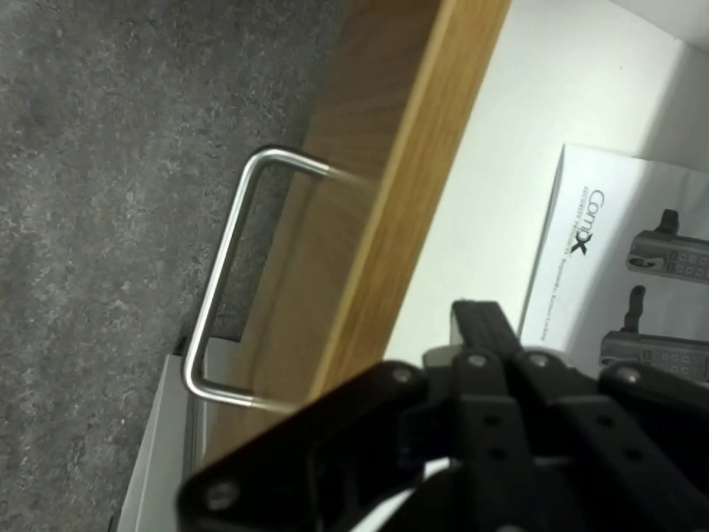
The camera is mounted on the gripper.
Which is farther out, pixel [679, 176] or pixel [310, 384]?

pixel [679, 176]

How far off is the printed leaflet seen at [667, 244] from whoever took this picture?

approx. 31.4 centimetres

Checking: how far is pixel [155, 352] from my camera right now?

approx. 99.5 centimetres

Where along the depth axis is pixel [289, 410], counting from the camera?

approx. 17.0 centimetres

